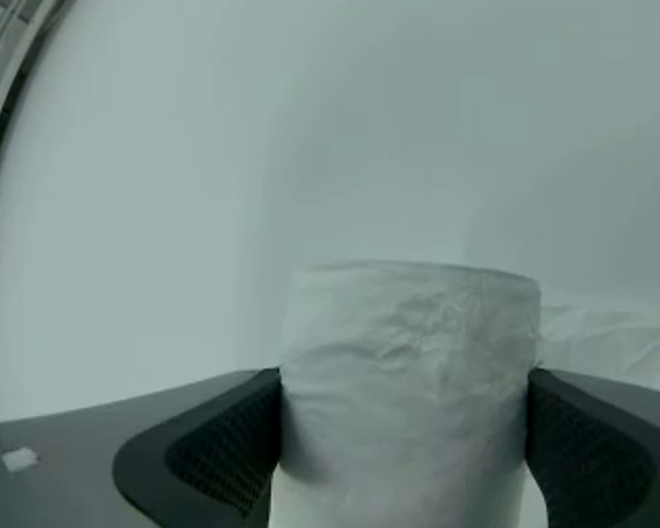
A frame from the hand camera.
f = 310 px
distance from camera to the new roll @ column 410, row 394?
Close to 7.5 cm.
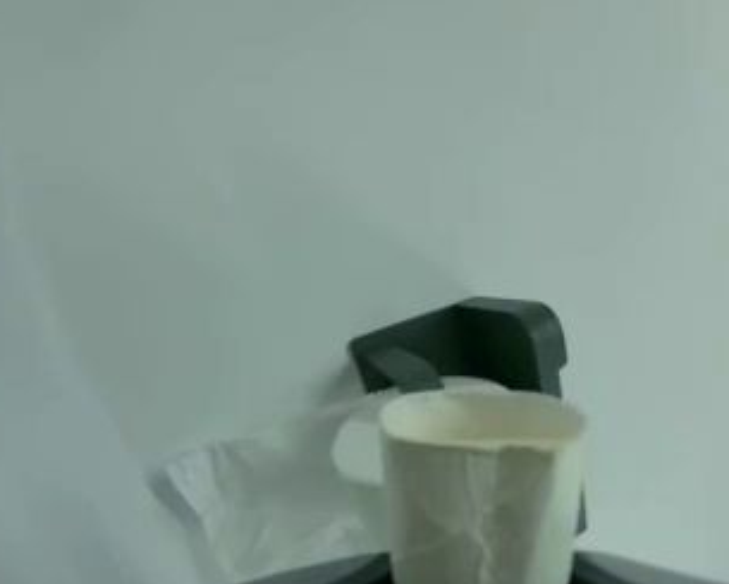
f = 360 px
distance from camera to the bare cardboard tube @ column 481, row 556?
Close to 5.2 cm.
